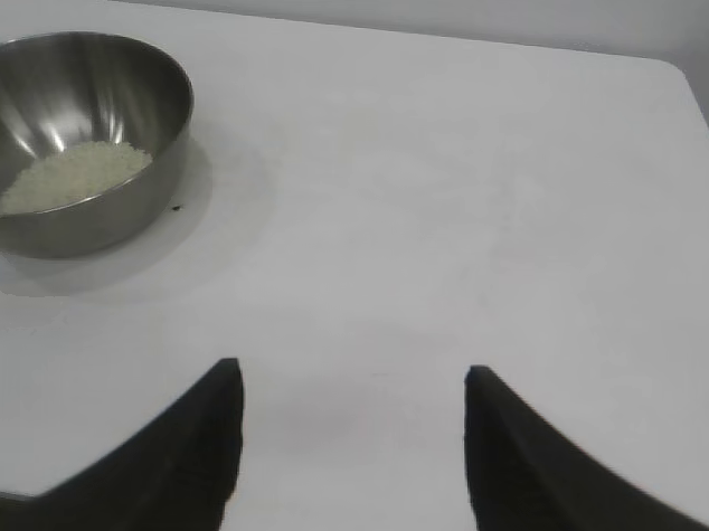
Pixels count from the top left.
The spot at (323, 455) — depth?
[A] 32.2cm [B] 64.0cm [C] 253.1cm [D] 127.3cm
A
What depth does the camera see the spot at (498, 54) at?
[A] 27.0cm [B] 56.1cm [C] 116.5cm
B
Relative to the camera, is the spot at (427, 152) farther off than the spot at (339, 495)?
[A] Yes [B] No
A
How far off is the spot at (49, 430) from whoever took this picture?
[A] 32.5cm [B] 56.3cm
A
